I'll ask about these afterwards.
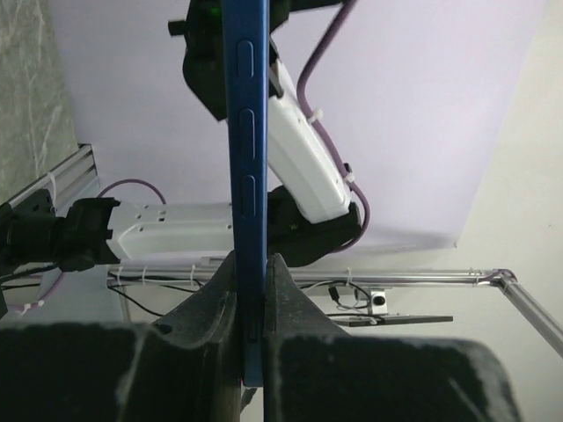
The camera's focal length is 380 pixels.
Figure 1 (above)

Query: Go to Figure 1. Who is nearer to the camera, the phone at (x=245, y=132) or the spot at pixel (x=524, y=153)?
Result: The phone at (x=245, y=132)
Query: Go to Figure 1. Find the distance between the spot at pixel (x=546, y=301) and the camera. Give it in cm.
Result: 116.2 centimeters
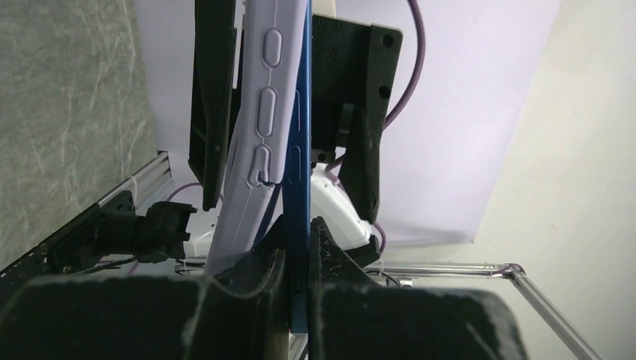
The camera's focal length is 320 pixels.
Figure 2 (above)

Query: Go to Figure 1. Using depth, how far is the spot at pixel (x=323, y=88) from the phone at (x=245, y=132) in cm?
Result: 69.8 centimeters
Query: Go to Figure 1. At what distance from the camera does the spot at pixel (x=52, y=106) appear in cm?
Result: 60.1 centimeters
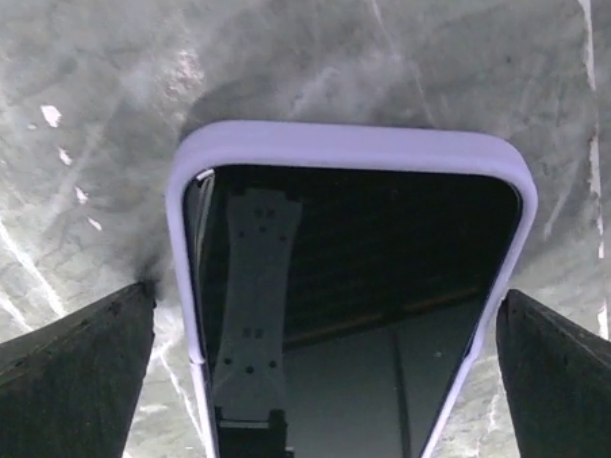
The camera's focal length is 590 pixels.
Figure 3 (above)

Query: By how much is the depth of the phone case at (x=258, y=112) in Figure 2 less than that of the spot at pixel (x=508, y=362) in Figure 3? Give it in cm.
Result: 5.0 centimeters
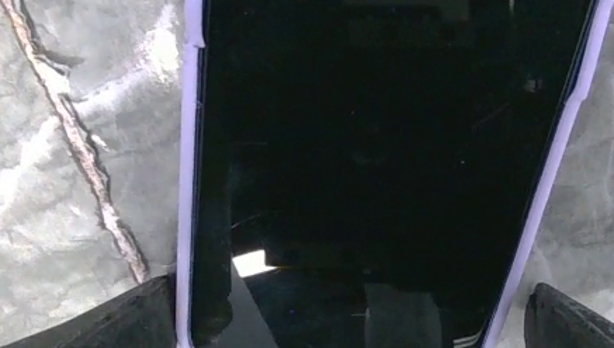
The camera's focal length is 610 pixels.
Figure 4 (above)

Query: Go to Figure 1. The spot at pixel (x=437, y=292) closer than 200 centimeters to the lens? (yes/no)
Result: Yes
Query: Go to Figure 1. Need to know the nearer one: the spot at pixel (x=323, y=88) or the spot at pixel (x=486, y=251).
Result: The spot at pixel (x=323, y=88)
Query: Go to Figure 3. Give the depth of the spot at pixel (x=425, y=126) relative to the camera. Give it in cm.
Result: 11.7 centimeters
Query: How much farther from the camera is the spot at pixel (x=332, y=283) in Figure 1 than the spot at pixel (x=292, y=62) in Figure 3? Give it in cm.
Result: 74.7 centimeters
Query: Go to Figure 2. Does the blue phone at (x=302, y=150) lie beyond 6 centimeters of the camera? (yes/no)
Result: Yes
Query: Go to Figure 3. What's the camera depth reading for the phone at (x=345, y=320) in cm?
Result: 14.4 centimeters
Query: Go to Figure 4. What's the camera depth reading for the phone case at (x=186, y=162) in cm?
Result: 13.5 centimeters
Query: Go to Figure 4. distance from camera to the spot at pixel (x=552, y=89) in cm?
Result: 11.6 centimeters
